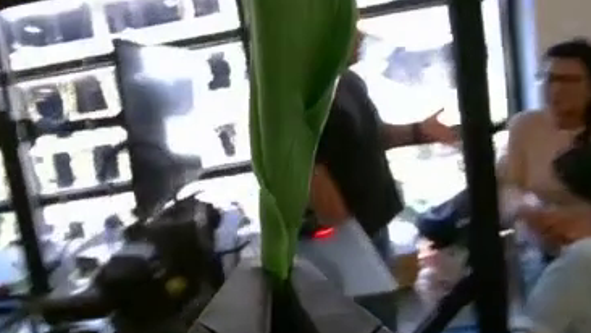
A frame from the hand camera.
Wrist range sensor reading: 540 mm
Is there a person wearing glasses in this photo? Yes, a person wearing glasses is in view.
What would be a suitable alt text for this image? A green, leafy-looking object held upright by a gripper in a bright room with people and large windows.
How far back from the lens is the surface at <2, 311>? 2.540m
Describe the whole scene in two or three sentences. A smooth green object, resembling a plant stalk or bundle of leaves, rises from the gripper in the foreground. Behind it, a person in a dark top holds out an arm, and another person with glasses is at the right. Large, bright windows with dark frames fill the background, and much of the room is blurry.
What's the straight distance from the surface at <318, 46> over to the surface at <346, 325>? 0.051m
What's the distance to the green stem at <297, 84> from the camera position? 0.099m
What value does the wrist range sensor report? 540 mm
Give me the direct distance from the surface at <210, 330> to the green stem at <297, 84>. 0.048m
